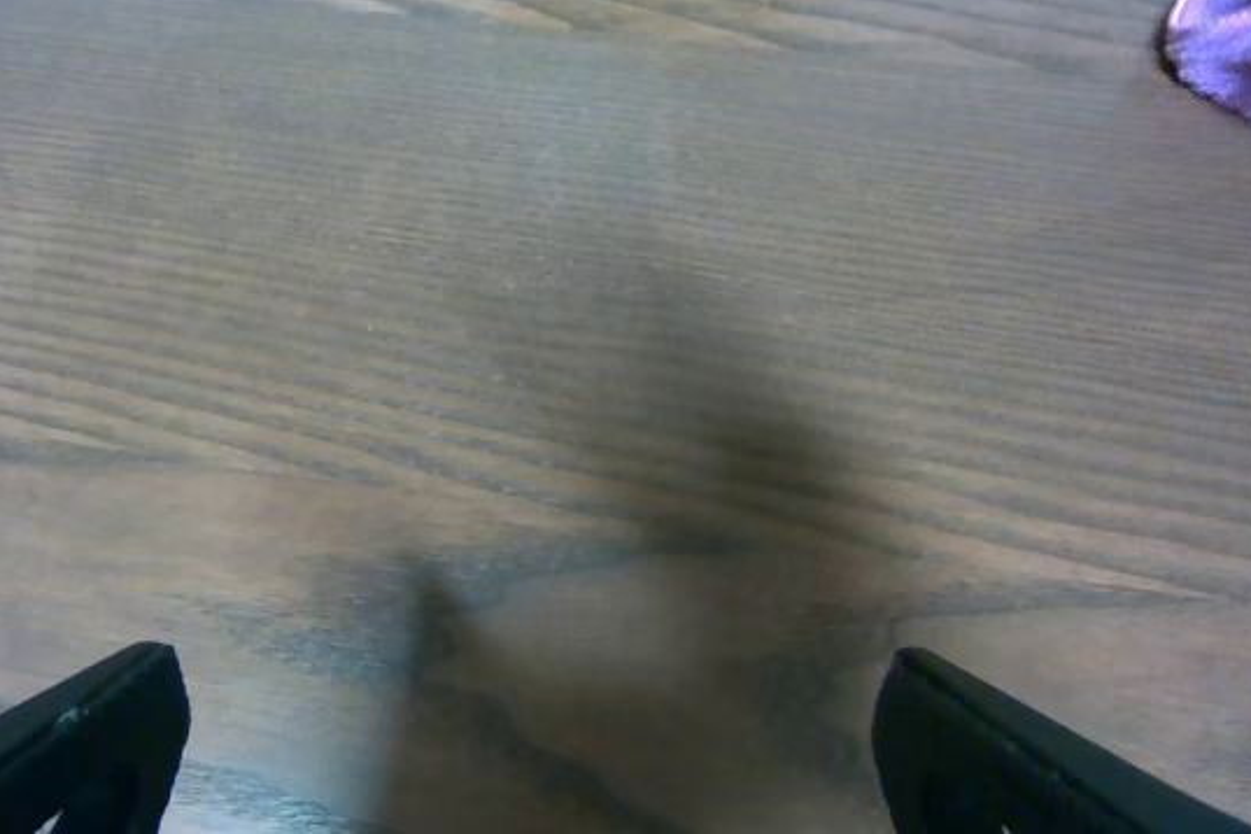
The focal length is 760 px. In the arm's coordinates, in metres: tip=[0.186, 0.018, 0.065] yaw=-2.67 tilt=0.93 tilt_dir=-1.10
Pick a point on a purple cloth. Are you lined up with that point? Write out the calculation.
Purple cloth: at (1212, 66)
Going straight down, the gripper lands at: (517, 736)
Offset right in the picture: about 0.231 m
Offset up in the picture: about 0.206 m
Picture right, in the arm's axes = (cos(yaw), sin(yaw)) = (cos(-2.67), sin(-2.67)) = (-0.891, -0.454)
Picture up, in the arm's axes = (-sin(yaw), cos(yaw)) = (0.454, -0.891)
Move = offset right * picture right + offset up * picture up = 0.231 * (-0.891, -0.454) + 0.206 * (0.454, -0.891) = (-0.112, -0.288) m
Target = tip + move = (0.186, 0.018) + (-0.112, -0.288) = (0.074, -0.270) m
Distance to move = sqrt((-0.112)^2 + (-0.288)^2) = 0.309 m
Lined up (within 0.02 m)? 0.309 >= 0.02, so no
